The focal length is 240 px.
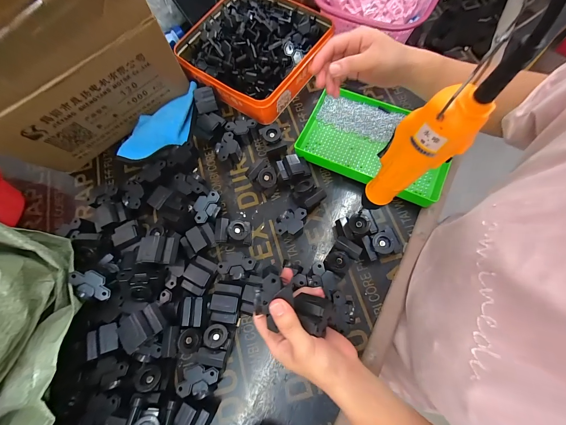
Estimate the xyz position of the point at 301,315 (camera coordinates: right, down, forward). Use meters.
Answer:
(0.019, 0.108, 0.256)

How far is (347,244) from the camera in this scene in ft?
1.182

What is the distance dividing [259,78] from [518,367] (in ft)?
1.642

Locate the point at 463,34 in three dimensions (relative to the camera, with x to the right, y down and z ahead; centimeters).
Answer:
(37.0, -36.3, 50.0)

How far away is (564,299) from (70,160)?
25.72 inches

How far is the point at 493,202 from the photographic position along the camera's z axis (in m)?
0.240

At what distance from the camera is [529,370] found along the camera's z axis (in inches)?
6.19

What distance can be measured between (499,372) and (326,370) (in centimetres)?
13.1

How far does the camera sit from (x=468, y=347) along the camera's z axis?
0.658 ft

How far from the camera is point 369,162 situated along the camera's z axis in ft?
1.409

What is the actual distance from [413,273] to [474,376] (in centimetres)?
17.5

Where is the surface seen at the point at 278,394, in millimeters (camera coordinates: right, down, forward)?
(-7, 255, 343)

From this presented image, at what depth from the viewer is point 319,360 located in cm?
22.8

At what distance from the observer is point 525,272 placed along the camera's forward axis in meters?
0.178

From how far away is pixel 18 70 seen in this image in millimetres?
286

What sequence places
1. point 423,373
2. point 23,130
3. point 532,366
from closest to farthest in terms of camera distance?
point 532,366, point 423,373, point 23,130

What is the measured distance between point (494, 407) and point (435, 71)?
350 mm

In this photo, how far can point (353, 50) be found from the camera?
0.308m

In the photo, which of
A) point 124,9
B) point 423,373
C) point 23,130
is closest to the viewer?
point 423,373

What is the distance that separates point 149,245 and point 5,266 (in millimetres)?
144

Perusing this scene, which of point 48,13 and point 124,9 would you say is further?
point 124,9

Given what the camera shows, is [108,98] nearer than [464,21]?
Yes

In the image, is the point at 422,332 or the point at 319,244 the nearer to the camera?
the point at 422,332
